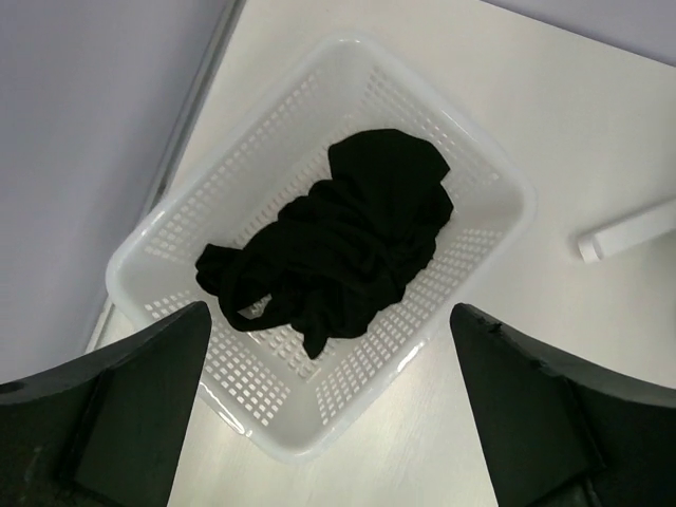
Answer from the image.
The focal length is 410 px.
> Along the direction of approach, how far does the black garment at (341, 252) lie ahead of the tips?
~180 millimetres.
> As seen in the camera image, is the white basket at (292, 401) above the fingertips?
No.
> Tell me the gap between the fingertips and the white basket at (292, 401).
~319 millimetres.
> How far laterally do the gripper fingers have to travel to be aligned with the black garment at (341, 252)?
Right: 3 millimetres.
